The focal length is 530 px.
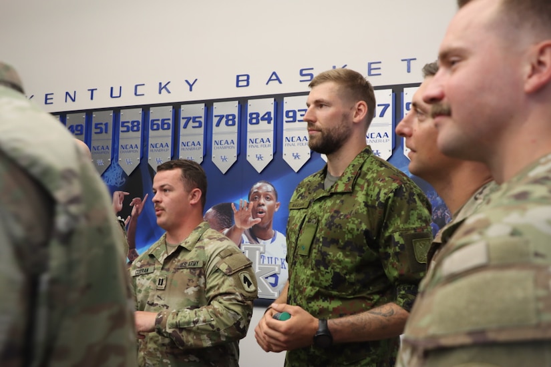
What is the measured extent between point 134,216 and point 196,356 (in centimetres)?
192

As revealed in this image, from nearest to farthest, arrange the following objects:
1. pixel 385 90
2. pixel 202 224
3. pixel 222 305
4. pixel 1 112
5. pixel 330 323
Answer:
pixel 1 112
pixel 330 323
pixel 222 305
pixel 202 224
pixel 385 90

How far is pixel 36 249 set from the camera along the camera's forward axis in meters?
0.51

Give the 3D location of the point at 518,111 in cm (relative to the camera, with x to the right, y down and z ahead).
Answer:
(36, -11, 78)

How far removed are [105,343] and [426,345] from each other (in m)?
0.36

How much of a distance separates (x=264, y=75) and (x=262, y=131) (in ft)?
1.29

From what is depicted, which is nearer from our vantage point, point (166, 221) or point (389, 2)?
point (166, 221)

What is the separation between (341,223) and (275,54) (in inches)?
80.8

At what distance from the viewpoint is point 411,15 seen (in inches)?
130

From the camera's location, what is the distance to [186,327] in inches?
79.6

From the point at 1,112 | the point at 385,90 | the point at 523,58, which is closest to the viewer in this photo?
the point at 1,112

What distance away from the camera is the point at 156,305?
7.24 ft

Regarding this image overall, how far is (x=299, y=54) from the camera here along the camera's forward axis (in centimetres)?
356

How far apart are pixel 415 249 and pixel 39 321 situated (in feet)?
4.60

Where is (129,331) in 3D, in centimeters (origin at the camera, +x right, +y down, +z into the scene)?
(-17, 17, 61)

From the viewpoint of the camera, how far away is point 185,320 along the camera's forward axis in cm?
203

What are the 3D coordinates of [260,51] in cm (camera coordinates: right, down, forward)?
(-11, -91, 367)

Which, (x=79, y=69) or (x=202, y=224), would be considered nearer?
(x=202, y=224)

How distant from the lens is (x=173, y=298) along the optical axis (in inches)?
86.0

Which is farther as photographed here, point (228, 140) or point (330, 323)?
point (228, 140)

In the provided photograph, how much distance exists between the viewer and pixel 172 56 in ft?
12.8

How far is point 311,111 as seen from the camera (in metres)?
2.20

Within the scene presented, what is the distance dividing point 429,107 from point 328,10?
2246 millimetres
